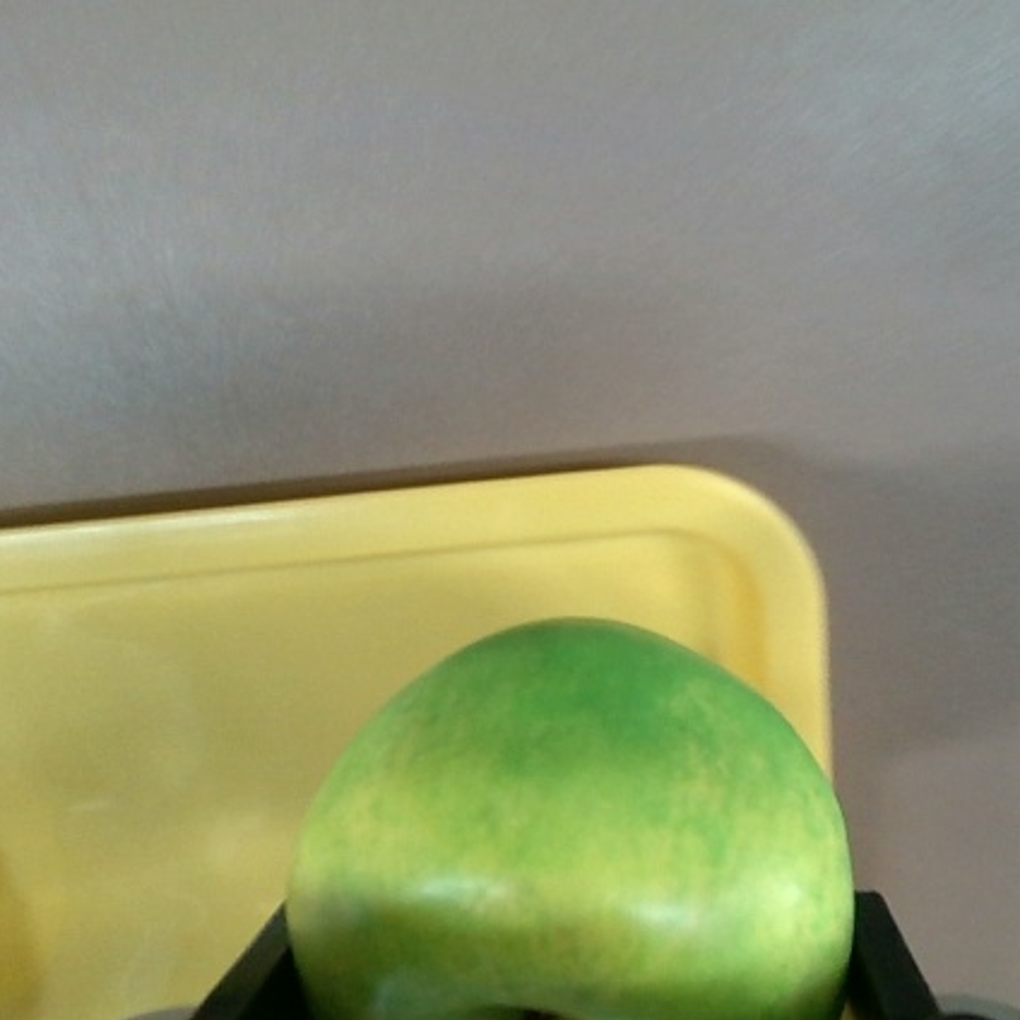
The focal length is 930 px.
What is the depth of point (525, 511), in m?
0.207
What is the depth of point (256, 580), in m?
0.240
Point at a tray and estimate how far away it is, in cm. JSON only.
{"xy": [119, 703], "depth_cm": 25.4}
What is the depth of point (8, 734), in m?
0.258
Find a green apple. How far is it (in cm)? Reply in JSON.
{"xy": [573, 888], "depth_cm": 10.9}
